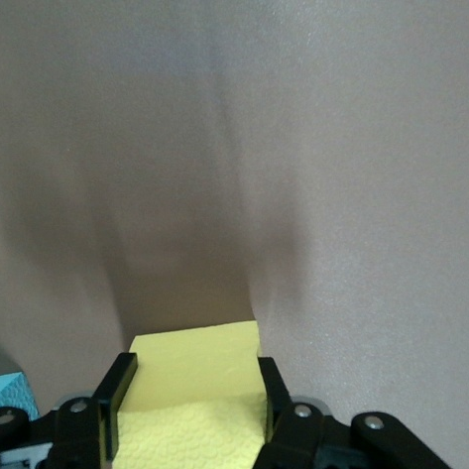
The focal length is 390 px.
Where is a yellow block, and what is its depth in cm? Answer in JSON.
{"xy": [192, 413], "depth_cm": 12.2}
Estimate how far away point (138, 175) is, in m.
0.176
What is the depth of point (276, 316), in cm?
18.3
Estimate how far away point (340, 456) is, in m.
0.103
